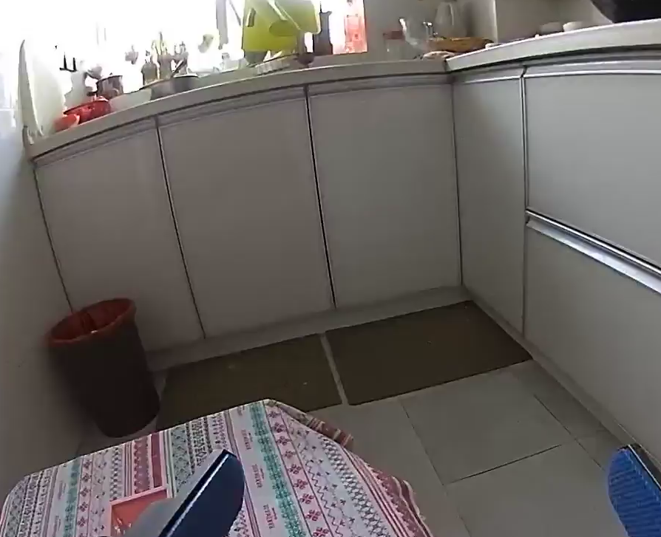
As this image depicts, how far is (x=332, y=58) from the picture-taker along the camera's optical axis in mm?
1622

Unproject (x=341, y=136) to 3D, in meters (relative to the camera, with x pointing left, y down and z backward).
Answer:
(-0.021, -0.360, -1.209)

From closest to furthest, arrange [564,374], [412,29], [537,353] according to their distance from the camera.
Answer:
1. [564,374]
2. [537,353]
3. [412,29]

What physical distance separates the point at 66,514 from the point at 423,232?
1.153 m

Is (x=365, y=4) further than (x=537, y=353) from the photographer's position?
Yes

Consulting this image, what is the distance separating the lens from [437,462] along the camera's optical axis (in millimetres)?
826

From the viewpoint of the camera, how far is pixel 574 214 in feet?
2.477

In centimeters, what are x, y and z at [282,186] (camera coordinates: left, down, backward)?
(13.4, -22.3, -123.0)

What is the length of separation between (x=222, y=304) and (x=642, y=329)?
108.4 cm

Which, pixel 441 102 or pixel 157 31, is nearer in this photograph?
pixel 441 102

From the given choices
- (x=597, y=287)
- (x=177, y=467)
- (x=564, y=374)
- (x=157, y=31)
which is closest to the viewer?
(x=177, y=467)

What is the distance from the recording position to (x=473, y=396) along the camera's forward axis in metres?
1.002

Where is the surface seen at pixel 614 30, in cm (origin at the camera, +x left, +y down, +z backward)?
(-38.8, -37.3, -50.9)

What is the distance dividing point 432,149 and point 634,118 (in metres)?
0.730

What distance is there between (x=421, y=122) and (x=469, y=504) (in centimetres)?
98.2

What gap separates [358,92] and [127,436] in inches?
43.50

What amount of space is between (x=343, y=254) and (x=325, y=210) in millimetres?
143

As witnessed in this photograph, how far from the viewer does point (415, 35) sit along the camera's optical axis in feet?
4.724

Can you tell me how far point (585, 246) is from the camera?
2.408ft

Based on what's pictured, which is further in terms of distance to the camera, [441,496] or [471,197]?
[471,197]

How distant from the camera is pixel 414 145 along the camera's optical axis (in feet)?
4.072

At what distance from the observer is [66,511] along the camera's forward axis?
19.51 inches

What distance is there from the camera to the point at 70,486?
0.542 metres
